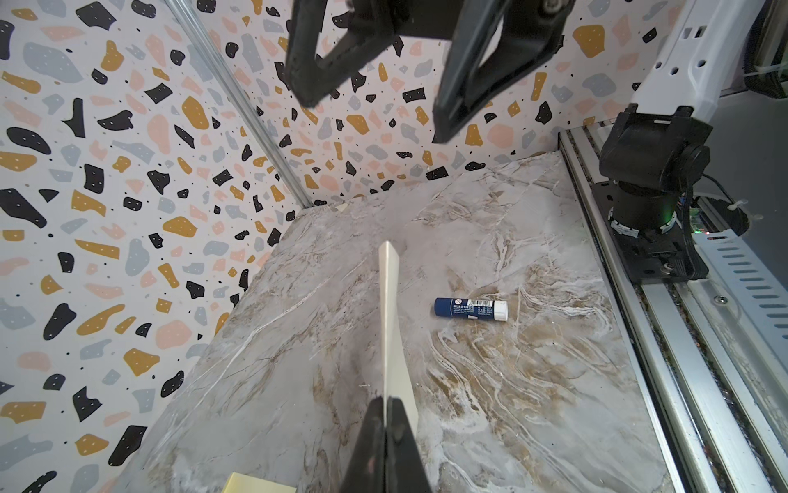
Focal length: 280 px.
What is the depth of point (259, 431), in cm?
39.9
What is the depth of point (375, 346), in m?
0.424
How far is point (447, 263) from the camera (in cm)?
48.4
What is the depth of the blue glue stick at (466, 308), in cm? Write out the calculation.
Physical size ≈ 10.0 cm
Endpoints: (433, 306), (507, 311)
Size in pixels = √((507 − 433)² + (311 − 306)²) = 74 px
Distance = focal length × physical size / size in pixels = 280 × 10.0 / 74 = 37.8 cm
